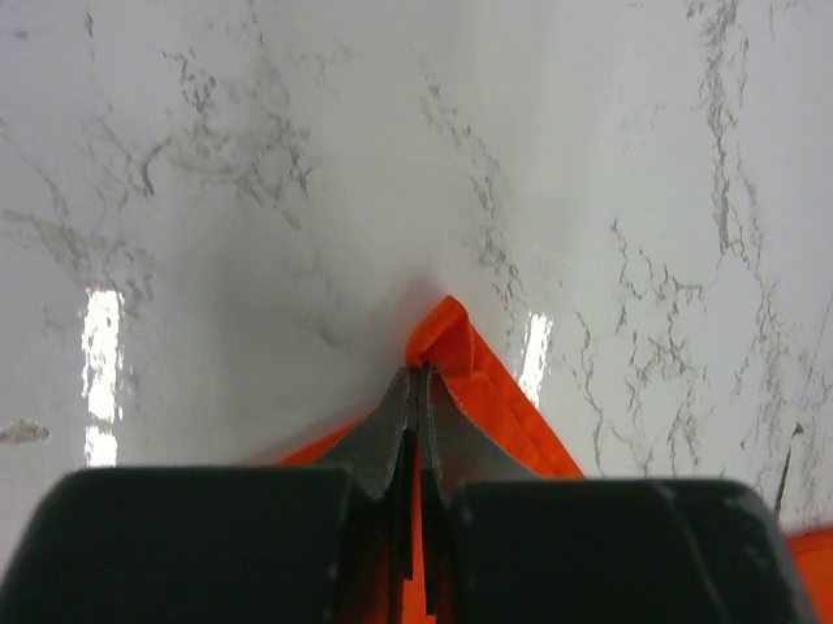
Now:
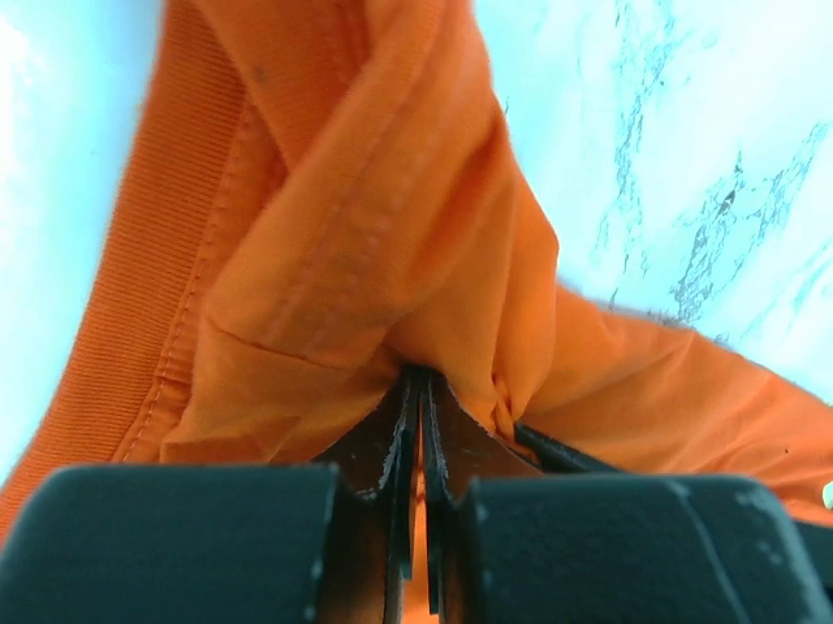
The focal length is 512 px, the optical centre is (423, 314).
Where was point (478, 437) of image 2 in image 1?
on the gripper
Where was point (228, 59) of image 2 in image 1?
out of view
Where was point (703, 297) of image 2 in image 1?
out of view
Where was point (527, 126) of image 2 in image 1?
out of view
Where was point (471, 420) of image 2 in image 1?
on the gripper
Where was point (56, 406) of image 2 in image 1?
out of view
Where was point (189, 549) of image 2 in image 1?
on the gripper
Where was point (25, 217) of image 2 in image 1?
out of view
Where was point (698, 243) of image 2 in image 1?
out of view
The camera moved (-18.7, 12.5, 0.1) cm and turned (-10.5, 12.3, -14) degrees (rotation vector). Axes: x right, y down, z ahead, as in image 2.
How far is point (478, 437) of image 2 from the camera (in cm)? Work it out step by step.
Match in image 1: it moves with the camera, so can't triangulate
Estimated depth ≈ 9.1 cm
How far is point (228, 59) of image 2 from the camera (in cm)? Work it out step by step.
Match in image 1: out of view, so can't triangulate
Estimated depth ≈ 9.3 cm
